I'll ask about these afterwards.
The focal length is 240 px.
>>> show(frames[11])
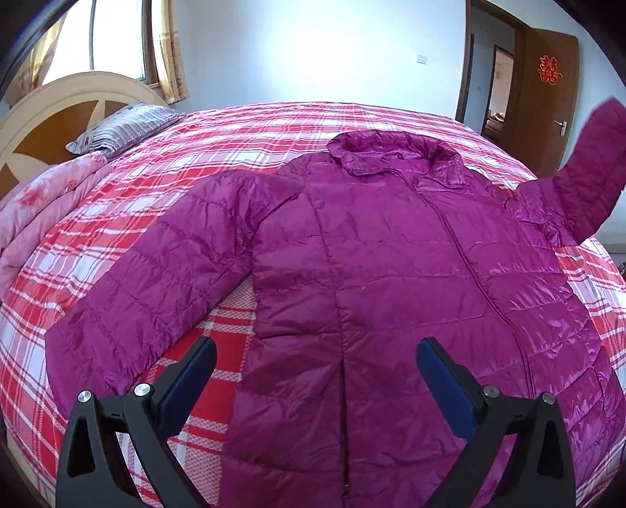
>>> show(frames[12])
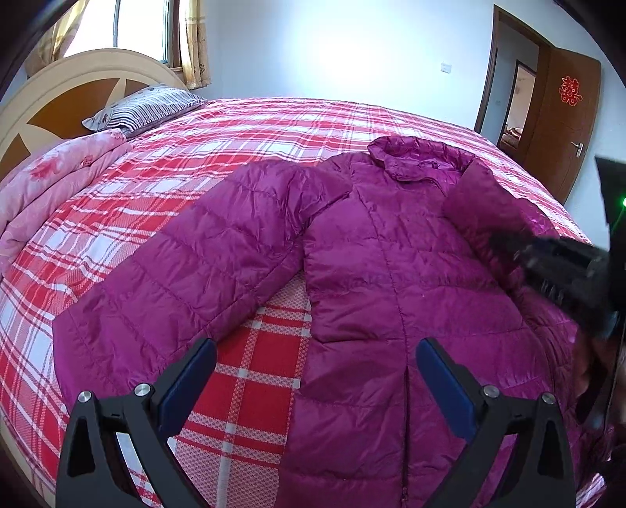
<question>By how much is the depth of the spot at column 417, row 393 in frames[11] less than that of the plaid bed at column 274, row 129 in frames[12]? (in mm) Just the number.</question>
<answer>387</answer>
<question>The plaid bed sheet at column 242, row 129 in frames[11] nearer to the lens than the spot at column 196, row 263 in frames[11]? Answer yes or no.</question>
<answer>no</answer>
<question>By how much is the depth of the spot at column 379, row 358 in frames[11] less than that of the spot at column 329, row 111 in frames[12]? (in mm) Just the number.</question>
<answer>581</answer>
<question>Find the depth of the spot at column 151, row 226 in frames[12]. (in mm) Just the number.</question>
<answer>245</answer>
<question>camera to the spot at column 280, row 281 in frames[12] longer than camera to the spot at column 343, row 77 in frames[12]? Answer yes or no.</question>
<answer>no</answer>
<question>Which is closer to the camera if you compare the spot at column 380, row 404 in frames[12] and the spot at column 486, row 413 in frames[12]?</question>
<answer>spot at column 486, row 413 in frames[12]</answer>
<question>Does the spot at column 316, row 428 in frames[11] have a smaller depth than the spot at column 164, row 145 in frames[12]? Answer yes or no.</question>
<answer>yes</answer>
